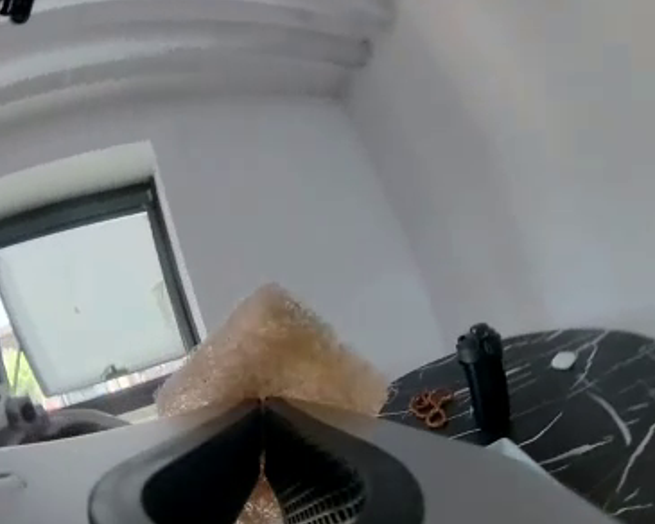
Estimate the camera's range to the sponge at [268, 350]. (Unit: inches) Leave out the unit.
4.2
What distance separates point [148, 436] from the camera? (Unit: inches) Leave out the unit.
2.3
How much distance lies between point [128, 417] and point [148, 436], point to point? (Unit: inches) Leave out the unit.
48.0
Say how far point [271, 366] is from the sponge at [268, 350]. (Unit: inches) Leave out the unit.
0.3
